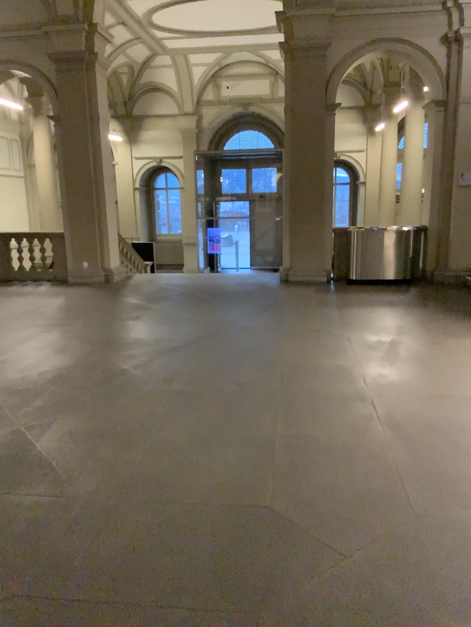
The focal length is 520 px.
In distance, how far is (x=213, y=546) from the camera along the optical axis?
2.40 meters

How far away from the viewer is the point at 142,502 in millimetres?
2766

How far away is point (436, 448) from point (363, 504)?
85 centimetres

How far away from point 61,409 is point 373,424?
7.63 feet

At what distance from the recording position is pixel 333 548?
2369mm

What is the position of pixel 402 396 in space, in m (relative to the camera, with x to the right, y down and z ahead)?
(1.33, 0.72, 4.16)

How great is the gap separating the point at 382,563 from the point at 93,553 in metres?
1.29

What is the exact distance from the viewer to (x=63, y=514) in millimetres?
2666

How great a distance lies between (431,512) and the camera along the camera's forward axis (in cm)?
263

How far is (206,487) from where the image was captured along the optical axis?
114 inches

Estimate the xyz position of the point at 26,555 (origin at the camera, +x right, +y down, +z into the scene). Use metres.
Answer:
(-0.93, 1.12, 2.36)

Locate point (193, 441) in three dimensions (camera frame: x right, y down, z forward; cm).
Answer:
(-27, 89, 348)

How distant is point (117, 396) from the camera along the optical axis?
4.26 m

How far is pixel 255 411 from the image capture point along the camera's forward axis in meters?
3.94

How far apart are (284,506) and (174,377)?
2.22 m

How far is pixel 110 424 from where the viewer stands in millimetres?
3750

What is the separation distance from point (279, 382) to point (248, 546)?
7.33ft
